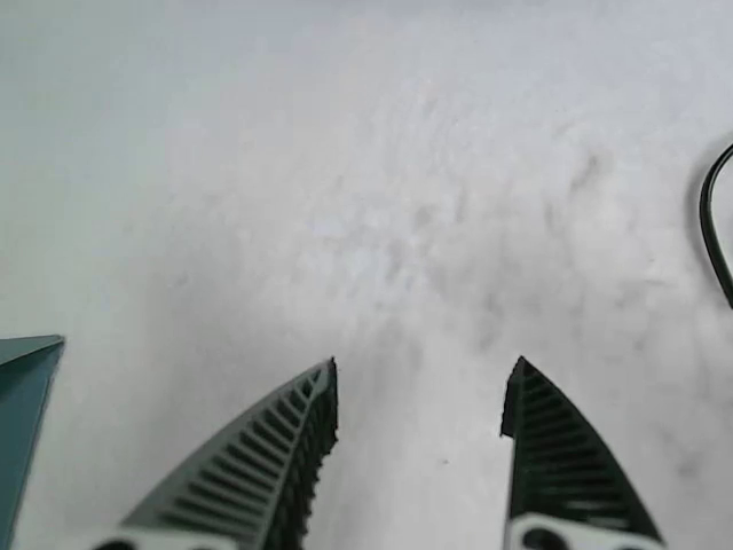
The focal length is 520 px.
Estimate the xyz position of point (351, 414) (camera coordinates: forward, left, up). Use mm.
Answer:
(188, 6, -50)

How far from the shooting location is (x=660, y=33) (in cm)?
23.7

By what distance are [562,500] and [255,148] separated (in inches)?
8.39

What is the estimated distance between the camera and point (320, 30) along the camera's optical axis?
28.0cm

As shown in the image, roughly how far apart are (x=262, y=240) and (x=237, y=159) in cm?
4.9

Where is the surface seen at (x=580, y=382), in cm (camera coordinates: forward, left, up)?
(17.9, -7.3, -3.6)

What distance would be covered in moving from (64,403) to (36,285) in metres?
0.063

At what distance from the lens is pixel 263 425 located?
0.102 m

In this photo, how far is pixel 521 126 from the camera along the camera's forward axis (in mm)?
229

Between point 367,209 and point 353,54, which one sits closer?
point 367,209

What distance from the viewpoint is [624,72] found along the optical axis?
23.2 cm

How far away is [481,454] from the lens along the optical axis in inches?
6.87

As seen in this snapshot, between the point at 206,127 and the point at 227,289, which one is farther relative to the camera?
the point at 206,127

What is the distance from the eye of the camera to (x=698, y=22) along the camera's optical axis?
236 millimetres

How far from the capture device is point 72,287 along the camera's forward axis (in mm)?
237

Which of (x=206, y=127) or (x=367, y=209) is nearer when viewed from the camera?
(x=367, y=209)

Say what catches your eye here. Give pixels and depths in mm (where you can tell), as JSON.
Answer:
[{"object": "stray cord", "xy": [707, 219]}, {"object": "bare counter", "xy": [401, 172], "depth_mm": 230}]

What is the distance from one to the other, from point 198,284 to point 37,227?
10.0 cm
